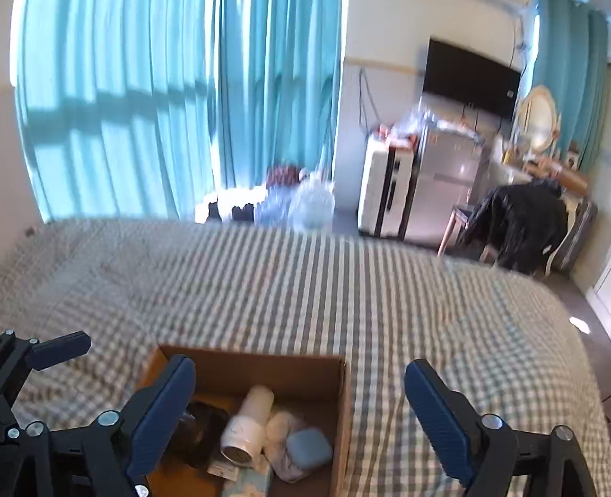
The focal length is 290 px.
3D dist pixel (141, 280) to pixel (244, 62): 1.962 m
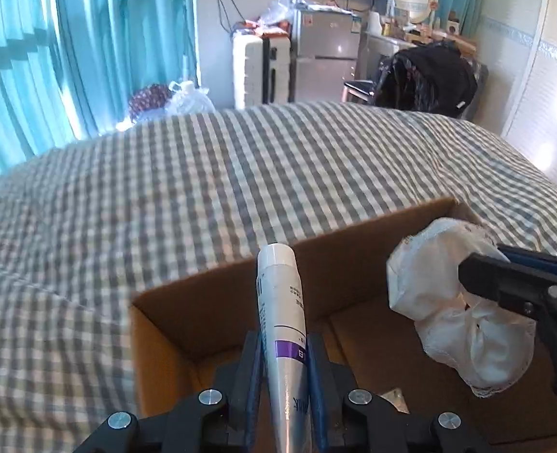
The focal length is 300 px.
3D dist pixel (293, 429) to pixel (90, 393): 0.196 m
